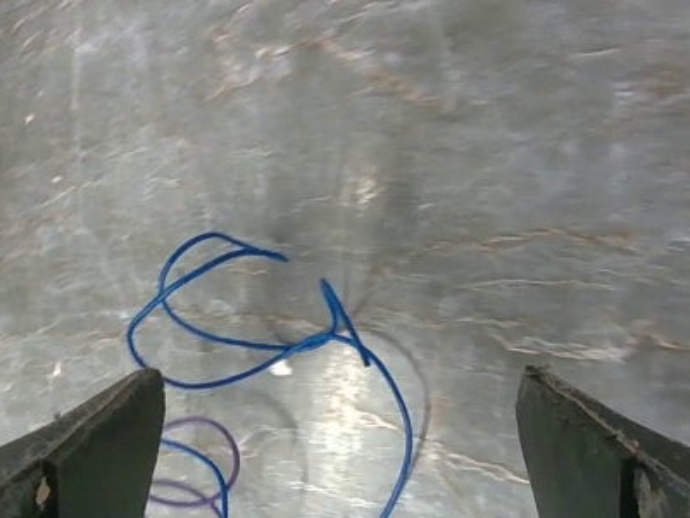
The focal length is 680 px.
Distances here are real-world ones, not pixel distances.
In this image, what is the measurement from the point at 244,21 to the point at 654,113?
126mm

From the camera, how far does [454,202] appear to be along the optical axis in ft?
0.649

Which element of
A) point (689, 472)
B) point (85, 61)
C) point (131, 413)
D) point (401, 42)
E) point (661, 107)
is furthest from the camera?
point (85, 61)

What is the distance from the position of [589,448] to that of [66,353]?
0.695 feet

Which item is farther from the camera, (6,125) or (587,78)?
(6,125)

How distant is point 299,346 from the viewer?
220 mm

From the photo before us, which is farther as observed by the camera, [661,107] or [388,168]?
[388,168]

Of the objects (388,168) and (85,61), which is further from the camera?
(85,61)

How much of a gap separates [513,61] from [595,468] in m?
0.123

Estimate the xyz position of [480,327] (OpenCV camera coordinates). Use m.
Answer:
(0.040, 0.020, 0.197)

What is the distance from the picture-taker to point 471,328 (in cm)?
19.8

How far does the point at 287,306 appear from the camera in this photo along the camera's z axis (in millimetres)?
220

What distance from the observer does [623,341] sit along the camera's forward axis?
18.2cm

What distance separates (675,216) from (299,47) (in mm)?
120

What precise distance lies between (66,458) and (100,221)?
0.164 m

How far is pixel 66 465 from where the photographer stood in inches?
3.79

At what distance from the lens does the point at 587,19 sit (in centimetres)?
18.2

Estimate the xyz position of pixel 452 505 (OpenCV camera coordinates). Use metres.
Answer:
(0.033, 0.076, 0.203)

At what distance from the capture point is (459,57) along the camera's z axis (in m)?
0.195

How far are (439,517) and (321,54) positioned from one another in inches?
5.80

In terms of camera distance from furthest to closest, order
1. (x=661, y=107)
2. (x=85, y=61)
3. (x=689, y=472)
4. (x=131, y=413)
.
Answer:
1. (x=85, y=61)
2. (x=661, y=107)
3. (x=131, y=413)
4. (x=689, y=472)

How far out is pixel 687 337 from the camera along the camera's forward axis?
176 millimetres

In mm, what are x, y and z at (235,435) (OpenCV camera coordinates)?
(-38, 62, 231)
